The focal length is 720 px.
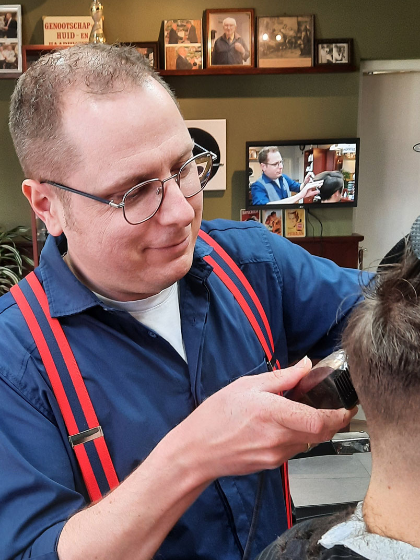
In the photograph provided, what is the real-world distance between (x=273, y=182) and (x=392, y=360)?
384cm

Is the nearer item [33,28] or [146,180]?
[146,180]

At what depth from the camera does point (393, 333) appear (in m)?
0.88

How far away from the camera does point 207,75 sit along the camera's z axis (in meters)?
4.59

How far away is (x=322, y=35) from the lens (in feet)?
15.3

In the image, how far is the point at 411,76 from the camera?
16.1 feet

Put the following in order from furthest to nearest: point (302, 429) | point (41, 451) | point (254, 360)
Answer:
point (254, 360) > point (41, 451) > point (302, 429)

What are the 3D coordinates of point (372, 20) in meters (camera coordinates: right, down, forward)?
(0.98, -1.57, 4.69)

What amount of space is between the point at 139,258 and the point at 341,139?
12.4 ft

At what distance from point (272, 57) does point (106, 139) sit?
3.77 meters

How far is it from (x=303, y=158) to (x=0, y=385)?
3.86m

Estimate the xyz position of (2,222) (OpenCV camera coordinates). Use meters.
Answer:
(-1.34, -0.37, 4.60)

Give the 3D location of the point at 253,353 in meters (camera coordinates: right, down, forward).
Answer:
(0.07, 0.12, 1.20)

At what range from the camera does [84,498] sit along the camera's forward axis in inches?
40.4

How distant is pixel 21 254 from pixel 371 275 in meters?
3.60

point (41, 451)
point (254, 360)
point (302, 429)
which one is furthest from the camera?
point (254, 360)

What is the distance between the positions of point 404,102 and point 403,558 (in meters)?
4.44

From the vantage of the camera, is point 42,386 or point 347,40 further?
point 347,40

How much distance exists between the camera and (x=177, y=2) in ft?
15.0

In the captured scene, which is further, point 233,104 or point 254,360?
point 233,104

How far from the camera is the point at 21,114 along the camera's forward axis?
113 centimetres

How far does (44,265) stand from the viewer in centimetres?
113

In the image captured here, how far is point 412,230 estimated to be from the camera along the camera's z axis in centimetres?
84
